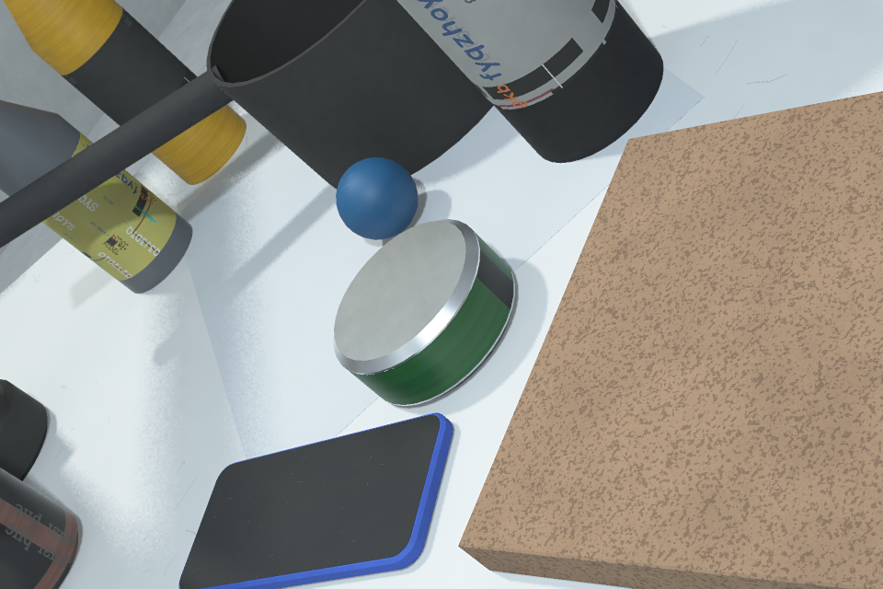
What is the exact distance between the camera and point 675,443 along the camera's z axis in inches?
17.64

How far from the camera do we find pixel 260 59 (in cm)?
79.5

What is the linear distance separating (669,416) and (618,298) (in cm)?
6.9

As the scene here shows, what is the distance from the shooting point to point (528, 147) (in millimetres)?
662

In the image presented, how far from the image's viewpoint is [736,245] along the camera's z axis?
488 mm

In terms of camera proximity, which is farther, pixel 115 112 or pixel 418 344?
pixel 115 112

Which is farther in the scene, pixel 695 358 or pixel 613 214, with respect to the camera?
pixel 613 214

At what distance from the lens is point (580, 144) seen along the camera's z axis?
618mm

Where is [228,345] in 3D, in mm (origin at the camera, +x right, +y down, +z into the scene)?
(-120, 29, 741)

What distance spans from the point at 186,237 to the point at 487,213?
0.281 m

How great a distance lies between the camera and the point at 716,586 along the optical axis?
415mm

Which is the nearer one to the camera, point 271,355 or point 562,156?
point 562,156

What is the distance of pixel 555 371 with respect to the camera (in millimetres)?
511

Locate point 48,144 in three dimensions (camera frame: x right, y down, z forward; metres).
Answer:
(-0.237, -0.090, 0.793)

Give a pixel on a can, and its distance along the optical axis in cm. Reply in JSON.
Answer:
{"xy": [424, 312], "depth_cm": 56.8}

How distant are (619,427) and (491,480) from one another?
0.057 m

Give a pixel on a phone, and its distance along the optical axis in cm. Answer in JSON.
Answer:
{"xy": [322, 509], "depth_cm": 57.8}

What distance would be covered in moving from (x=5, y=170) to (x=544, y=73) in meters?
0.371

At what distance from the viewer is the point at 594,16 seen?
23.19 inches
